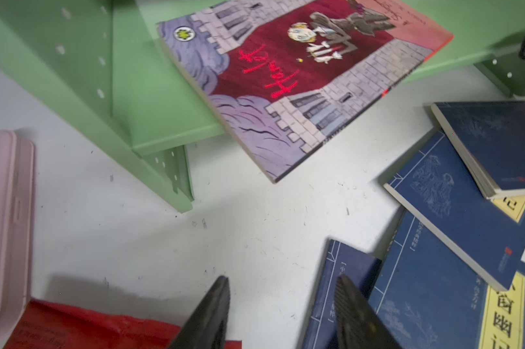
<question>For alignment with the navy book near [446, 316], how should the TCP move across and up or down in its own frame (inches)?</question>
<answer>5.6 in to the right, 4.3 in down</answer>
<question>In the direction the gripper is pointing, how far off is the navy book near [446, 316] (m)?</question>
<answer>0.048 m</answer>
